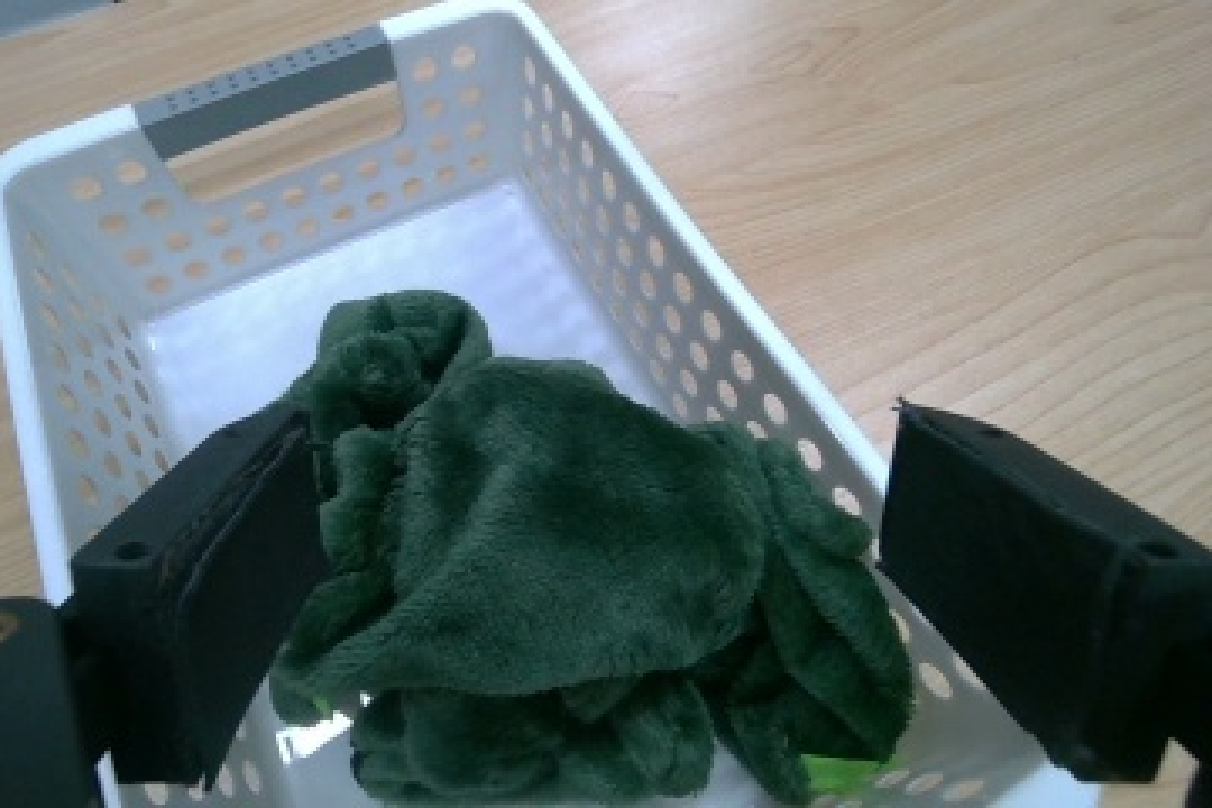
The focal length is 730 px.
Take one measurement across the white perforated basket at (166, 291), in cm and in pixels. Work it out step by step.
Physical size ≈ 18.1 cm
Opposite edges: (2, 324), (720, 258)
Size in the image = √((720 - 2)² + (324 - 258)²) = 721 px
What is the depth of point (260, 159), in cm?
30.5
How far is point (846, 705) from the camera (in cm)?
17.0
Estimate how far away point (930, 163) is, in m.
0.298
